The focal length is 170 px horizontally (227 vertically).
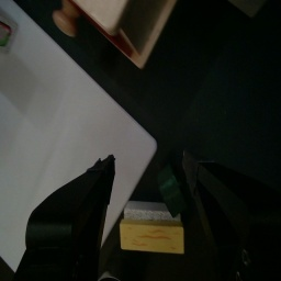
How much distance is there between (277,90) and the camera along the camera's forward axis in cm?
16.8

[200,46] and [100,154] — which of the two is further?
[100,154]

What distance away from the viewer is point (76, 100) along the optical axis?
21.5 cm

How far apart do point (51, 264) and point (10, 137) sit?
0.238 meters

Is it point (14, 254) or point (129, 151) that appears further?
point (14, 254)

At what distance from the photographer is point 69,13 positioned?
0.149 m

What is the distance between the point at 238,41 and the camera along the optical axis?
0.559 ft

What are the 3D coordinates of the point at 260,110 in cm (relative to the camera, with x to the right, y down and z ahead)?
(12.2, -2.3, 17.2)

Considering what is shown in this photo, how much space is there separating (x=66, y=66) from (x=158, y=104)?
0.396 ft

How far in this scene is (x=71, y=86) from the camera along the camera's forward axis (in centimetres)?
21.4

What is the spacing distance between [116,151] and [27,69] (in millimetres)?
147

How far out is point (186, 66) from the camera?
183 mm

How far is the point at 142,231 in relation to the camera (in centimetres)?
19.7

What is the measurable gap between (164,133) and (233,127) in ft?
0.237

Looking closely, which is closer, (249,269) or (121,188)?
(249,269)

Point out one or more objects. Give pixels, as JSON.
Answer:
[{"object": "small yellow block", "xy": [153, 234]}]

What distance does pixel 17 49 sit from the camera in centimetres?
22.7

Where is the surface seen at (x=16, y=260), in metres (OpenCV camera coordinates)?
(-0.193, 0.140, 0.265)
